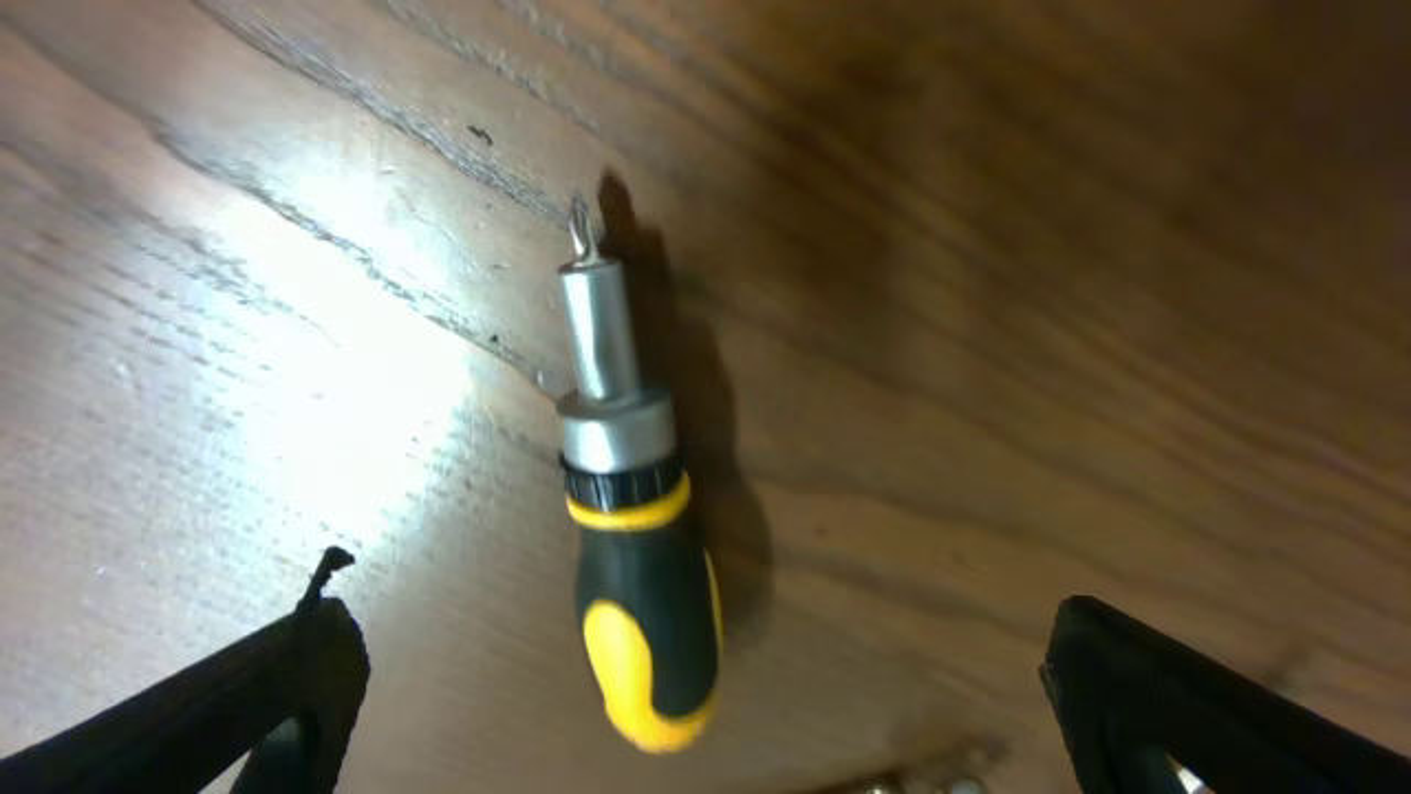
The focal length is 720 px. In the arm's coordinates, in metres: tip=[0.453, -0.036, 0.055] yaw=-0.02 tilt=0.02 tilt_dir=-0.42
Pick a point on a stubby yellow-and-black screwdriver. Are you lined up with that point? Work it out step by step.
Stubby yellow-and-black screwdriver: pixel (649, 598)
Where the gripper would land: (694, 452)
Error right in the image ~ -0.009 m
Error up in the image ~ -0.023 m
Image right, in the arm's axes = (cos(yaw), sin(yaw)) = (cos(-0.02), sin(-0.02)) = (1.000, -0.020)
Image up, in the arm's axes = (-sin(yaw), cos(yaw)) = (0.020, 1.000)
Move = error right * image right + error up * image up = -0.009 * (1.000, -0.020) + (-0.023) * (0.020, 1.000) = (-0.009, -0.023) m
Target = tip + move = (0.453, -0.036) + (-0.009, -0.023) = (0.444, -0.059) m
Length of the move = sqrt((-0.009)**2 + (-0.023)**2) = 0.025 m
Lined up (within 0.02 m)? 0.025 >= 0.02, so no
